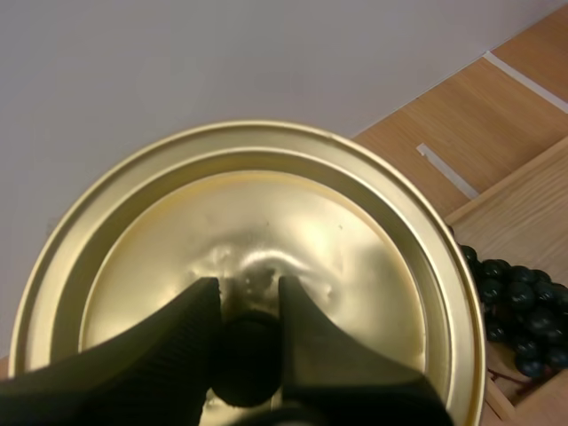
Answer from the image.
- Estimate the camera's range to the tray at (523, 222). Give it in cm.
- Estimated at 35 cm.
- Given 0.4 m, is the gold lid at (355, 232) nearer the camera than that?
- yes
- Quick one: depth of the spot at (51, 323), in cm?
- Somewhere near 13 cm.
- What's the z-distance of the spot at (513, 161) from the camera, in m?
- Depth: 0.38 m.
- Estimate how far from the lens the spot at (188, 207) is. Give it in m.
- 0.15 m, roughly.
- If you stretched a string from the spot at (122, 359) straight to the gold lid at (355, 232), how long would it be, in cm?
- Best guess: 10 cm.
